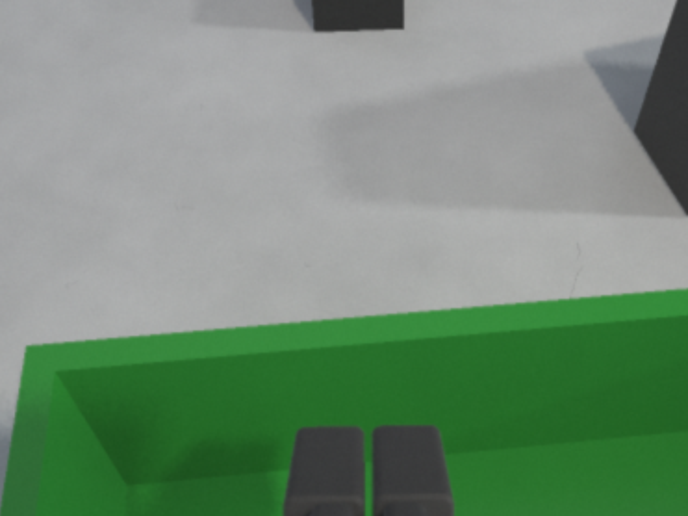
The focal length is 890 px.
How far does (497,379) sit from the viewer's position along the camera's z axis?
0.222m

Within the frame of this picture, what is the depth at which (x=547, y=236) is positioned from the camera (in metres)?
0.306

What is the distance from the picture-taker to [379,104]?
1.129 ft

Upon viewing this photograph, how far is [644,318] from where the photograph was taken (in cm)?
20.3

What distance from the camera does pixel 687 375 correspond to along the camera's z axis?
0.229 m

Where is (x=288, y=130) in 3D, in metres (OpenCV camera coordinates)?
(-0.021, -0.048, 0.338)

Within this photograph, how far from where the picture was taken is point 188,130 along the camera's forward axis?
0.340 m

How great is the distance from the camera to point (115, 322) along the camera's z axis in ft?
0.960

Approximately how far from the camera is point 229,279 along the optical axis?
0.986 ft
